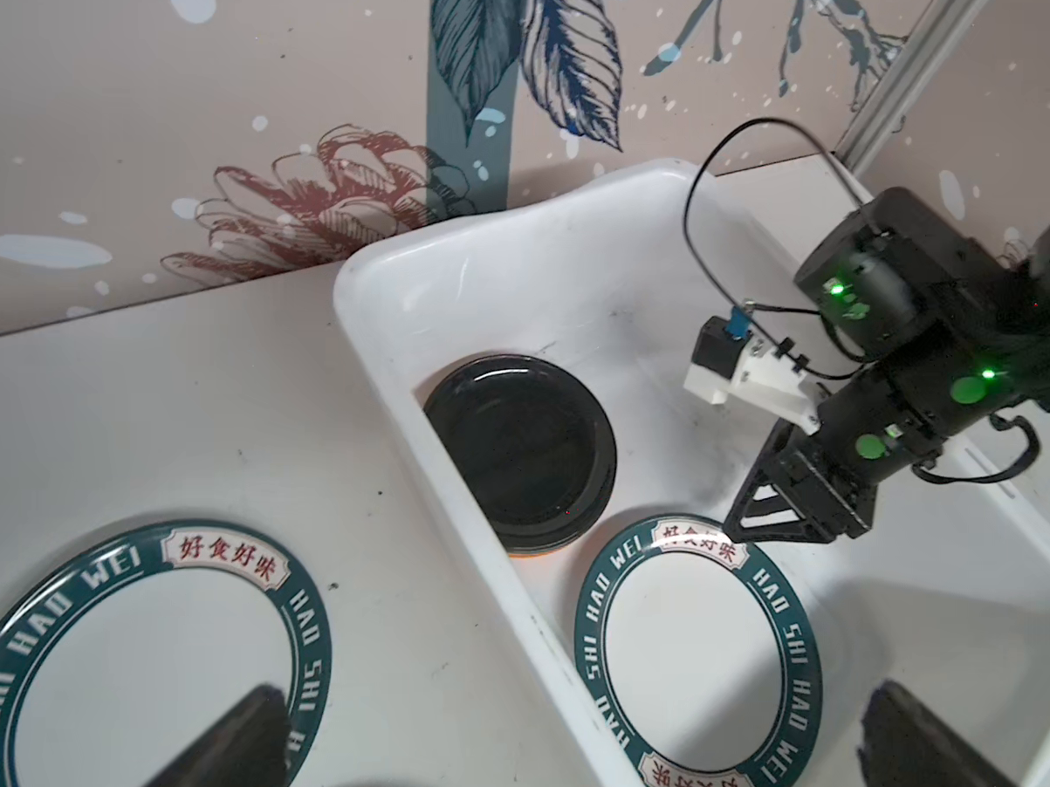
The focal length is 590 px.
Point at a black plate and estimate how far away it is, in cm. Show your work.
Location: (521, 424)
Endpoints: (481, 357), (585, 530)
Apparent span = √((585 − 481)² + (530 − 357)²) = 202 px
Physical span ≈ 14.8 cm
Depth = focal length × physical span / apparent span = 590 × 14.8 / 202 = 43.2 cm
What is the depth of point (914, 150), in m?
0.814
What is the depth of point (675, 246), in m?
0.504
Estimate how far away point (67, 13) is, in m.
0.329
